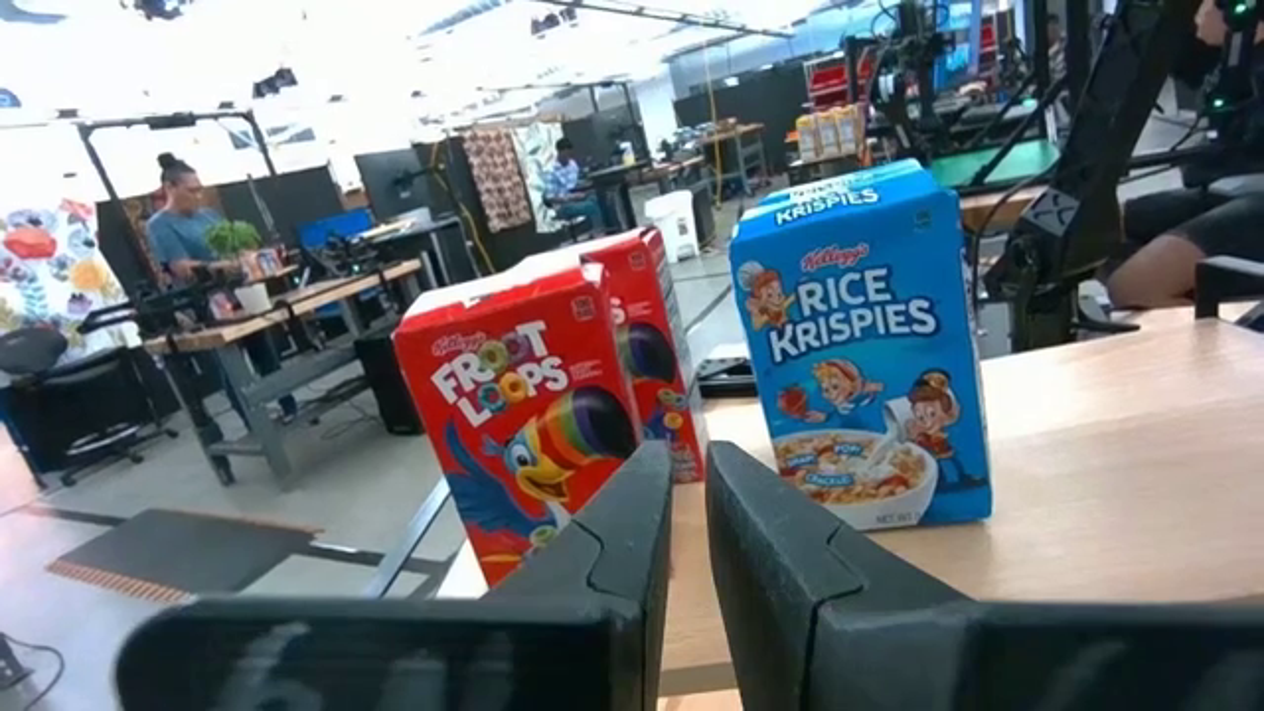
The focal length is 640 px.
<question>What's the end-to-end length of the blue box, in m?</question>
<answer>0.128 m</answer>
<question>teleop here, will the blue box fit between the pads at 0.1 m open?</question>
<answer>yes</answer>
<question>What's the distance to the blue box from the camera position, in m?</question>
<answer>0.219 m</answer>
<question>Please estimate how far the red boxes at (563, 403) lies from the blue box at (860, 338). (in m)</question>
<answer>0.104 m</answer>
